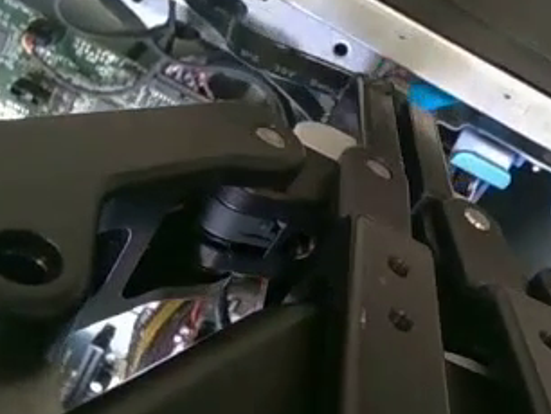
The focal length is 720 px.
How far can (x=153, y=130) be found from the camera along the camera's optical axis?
0.10m

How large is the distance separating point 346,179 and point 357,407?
0.05 m

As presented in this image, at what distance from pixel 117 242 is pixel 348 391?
41mm

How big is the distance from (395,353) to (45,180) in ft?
0.14

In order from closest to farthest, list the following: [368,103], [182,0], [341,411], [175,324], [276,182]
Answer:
[341,411] < [276,182] < [368,103] < [182,0] < [175,324]

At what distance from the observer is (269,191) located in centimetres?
11.4

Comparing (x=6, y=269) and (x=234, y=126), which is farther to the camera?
(x=234, y=126)

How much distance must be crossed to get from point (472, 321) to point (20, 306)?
2.45 inches

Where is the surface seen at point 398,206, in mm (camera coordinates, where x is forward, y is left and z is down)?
(115, -20, 0)

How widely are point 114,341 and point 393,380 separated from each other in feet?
1.14

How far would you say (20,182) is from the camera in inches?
3.23

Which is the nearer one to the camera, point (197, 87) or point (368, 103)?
point (368, 103)

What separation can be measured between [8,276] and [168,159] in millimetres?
32

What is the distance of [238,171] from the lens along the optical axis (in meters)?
0.11

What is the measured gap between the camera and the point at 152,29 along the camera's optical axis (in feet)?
1.05

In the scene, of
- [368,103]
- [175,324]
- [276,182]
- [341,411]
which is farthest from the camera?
[175,324]

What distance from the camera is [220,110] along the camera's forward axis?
11.8 centimetres

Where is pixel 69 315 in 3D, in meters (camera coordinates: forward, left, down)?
(0.074, 0.020, 0.011)

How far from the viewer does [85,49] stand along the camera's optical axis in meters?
0.33

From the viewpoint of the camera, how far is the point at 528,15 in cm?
14.9

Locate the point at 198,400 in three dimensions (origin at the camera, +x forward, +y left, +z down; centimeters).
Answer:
(7.4, 0.7, 1.9)

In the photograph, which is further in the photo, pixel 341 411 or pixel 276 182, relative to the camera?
pixel 276 182

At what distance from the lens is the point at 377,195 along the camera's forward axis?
116 mm
